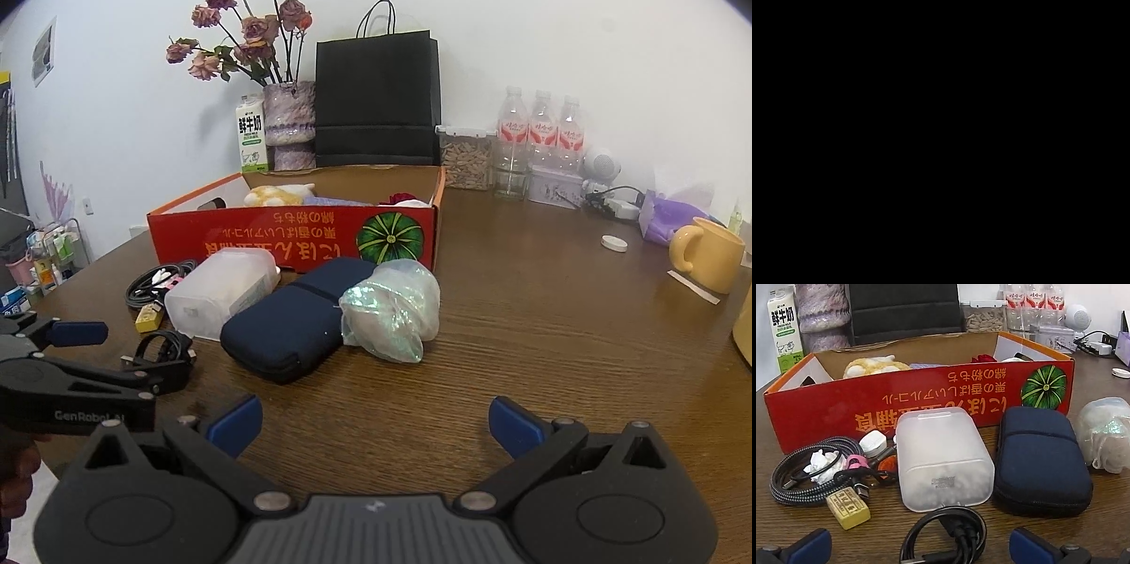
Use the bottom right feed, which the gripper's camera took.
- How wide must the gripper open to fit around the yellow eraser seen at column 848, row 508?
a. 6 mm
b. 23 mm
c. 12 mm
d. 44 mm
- b.
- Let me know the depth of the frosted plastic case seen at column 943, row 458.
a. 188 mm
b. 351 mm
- a.
